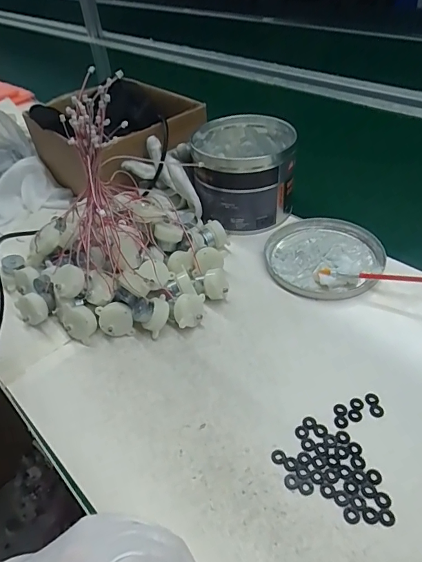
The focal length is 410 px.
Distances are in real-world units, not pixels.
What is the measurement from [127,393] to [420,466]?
237 millimetres

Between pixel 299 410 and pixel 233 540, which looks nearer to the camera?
pixel 233 540

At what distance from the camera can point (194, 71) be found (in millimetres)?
1129

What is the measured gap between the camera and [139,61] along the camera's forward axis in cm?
121.1

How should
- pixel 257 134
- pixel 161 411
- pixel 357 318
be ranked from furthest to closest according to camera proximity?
pixel 257 134 > pixel 357 318 > pixel 161 411

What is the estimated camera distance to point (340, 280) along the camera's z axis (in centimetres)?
42.7

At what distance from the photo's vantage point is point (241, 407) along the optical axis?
343mm

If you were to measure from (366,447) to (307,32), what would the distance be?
159.9 centimetres

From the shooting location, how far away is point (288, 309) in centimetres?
42.4

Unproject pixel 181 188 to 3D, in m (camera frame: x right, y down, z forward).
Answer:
(-0.036, -0.115, 0.507)

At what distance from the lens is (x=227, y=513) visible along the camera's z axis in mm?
280

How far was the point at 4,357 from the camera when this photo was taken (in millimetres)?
403

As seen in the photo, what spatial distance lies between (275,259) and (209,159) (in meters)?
0.137

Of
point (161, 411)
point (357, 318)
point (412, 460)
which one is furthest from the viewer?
point (357, 318)

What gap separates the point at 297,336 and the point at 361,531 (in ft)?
0.564

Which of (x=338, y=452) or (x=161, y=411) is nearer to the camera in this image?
(x=338, y=452)

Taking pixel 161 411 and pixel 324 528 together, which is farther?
pixel 161 411

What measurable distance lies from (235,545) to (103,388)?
0.552 ft

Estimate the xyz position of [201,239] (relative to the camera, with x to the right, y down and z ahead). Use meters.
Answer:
(-0.011, -0.048, 0.473)

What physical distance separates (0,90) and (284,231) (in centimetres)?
78.4

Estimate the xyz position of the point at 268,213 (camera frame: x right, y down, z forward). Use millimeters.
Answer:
(70, -83, 503)

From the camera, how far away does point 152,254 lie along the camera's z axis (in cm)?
45.0

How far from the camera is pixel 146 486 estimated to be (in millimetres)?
297
